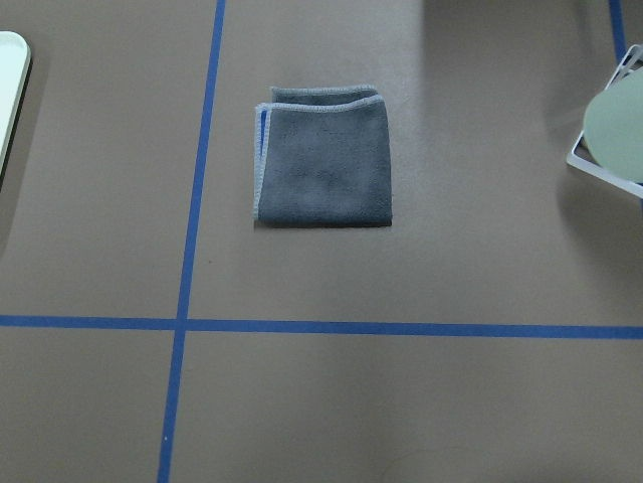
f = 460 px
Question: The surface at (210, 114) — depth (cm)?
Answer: 46.3

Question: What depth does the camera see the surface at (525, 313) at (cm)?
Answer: 37.8

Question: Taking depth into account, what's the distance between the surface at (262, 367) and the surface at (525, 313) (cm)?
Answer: 22.1

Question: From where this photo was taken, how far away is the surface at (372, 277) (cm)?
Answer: 40.0

